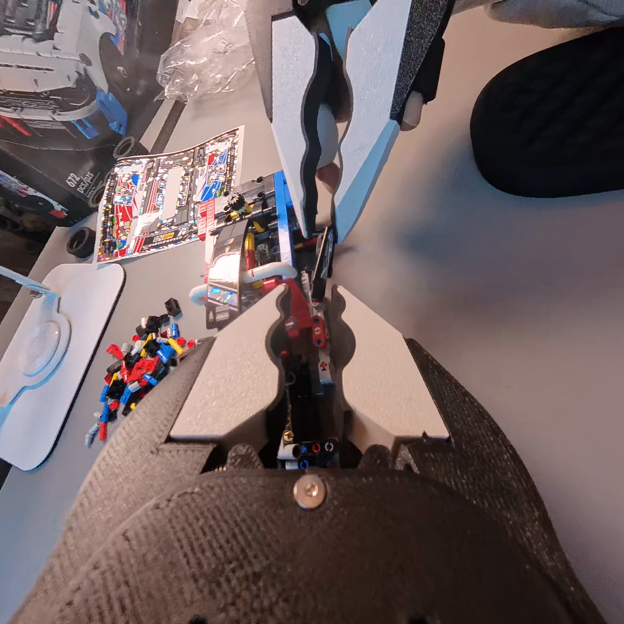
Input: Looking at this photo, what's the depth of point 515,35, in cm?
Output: 23.5 cm
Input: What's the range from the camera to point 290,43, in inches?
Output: 5.0 in
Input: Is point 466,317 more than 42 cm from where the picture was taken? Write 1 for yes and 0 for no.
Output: 0
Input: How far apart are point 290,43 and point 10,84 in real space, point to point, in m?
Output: 0.386 m
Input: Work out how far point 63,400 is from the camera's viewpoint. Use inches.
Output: 10.7 in
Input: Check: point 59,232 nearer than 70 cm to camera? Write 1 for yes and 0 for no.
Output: 1
